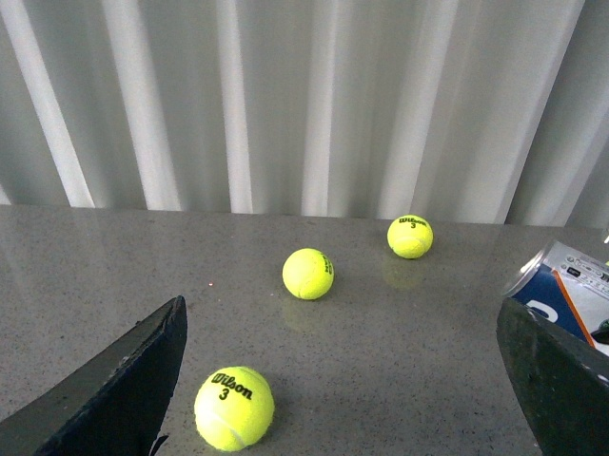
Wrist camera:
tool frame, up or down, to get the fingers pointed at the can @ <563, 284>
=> Shift down.
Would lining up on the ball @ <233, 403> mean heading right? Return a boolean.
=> False
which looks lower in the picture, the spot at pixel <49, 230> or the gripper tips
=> In the picture, the gripper tips appear lower than the spot at pixel <49, 230>.
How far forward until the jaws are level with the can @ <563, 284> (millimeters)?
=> 138 mm from the fingertips.
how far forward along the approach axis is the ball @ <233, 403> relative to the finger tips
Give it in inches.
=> It's 4.6 in.
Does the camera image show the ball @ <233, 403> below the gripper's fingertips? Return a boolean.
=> True.
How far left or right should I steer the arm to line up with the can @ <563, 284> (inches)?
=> About 7.0 in right, I think.
